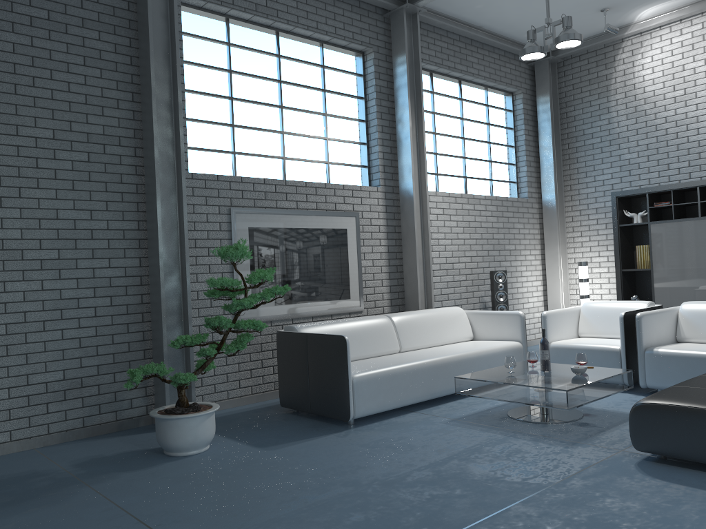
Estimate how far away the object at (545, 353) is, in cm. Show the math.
Edge pixels: (543, 328), (546, 372)
Real span ≈ 32.6 cm
Span in the image = √((546 - 543)² + (372 - 328)²) = 44 px
Focal length ≈ 610 px
Depth = focal length · real span / span in the image = 610 · 32.6 / 44 = 452.0 cm
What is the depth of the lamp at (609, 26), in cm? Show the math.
Edge pixels: (602, 8), (615, 34)
Real span ≈ 33.7 cm
Span in the image = √((615 - 602)² + (34 - 8)²) = 29 px
Depth = focal length · real span / span in the image = 610 · 33.7 / 29 = 708.9 cm
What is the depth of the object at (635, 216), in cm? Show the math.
Edge pixels: (623, 212), (647, 212)
Real span ≈ 29.2 cm
Span in the image = 647 - 623 = 24 px
Depth = focal length · real span / span in the image = 610 · 29.2 / 24 = 742.2 cm
